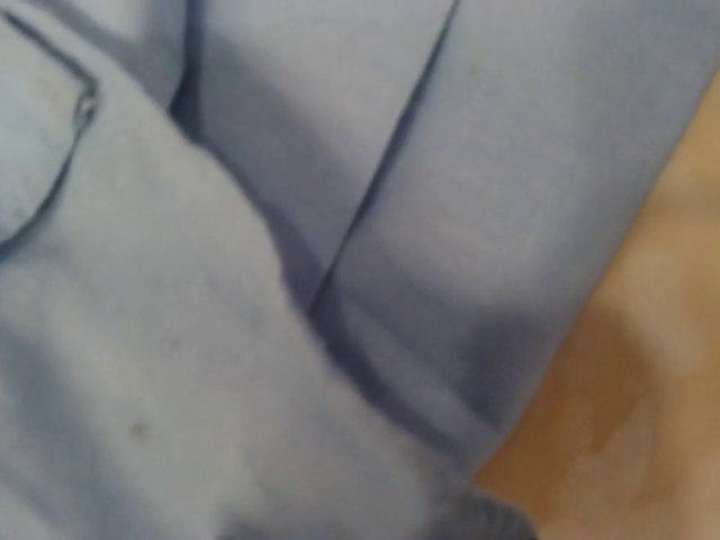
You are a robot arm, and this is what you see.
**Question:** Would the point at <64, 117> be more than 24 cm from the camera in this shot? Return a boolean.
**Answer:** False

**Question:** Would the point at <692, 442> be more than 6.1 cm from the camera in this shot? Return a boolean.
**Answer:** True

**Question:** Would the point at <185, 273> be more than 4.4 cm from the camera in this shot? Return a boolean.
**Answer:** True

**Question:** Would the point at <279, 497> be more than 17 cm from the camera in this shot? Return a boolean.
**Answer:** False

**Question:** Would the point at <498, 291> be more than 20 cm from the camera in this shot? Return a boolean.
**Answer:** False

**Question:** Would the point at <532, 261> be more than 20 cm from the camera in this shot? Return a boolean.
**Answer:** False

